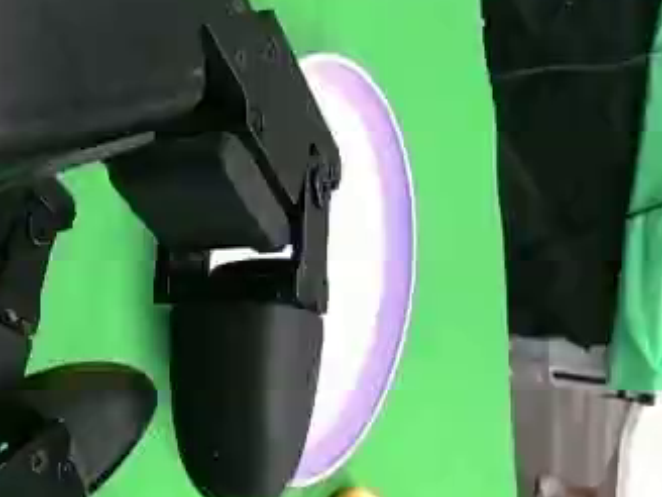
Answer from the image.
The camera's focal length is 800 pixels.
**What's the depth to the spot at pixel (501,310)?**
~71.9 cm

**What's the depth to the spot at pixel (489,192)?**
~65.8 cm

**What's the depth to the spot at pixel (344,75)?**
~37.7 cm

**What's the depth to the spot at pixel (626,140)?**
~96.2 cm

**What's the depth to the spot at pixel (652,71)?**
~92.7 cm

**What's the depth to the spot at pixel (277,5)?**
~36.8 cm

